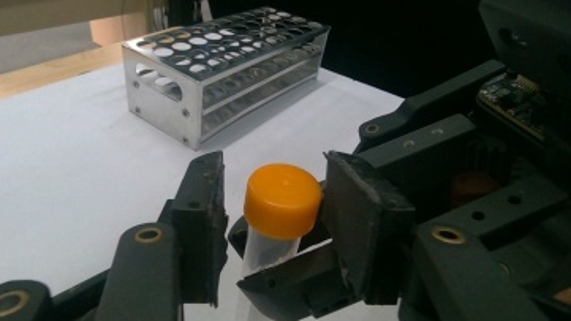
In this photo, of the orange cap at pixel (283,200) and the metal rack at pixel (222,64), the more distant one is the metal rack.
